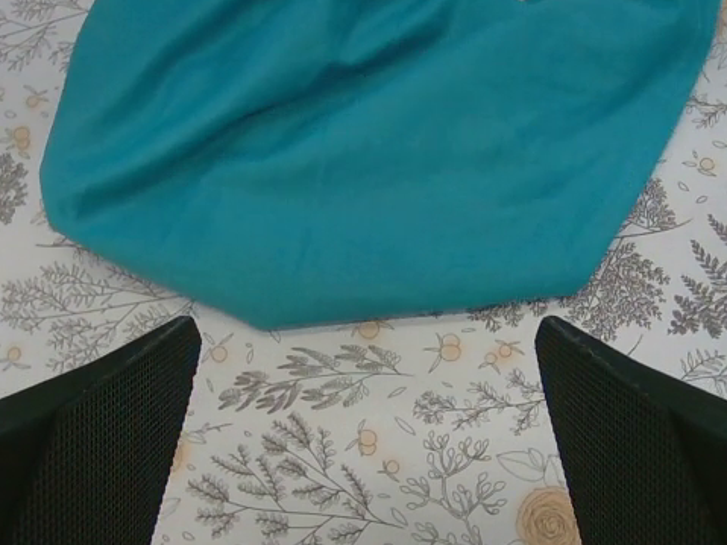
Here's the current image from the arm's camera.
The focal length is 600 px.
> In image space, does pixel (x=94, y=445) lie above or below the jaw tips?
below
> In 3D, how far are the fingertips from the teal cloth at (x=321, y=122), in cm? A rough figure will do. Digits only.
24
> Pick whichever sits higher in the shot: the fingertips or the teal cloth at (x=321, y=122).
the teal cloth at (x=321, y=122)
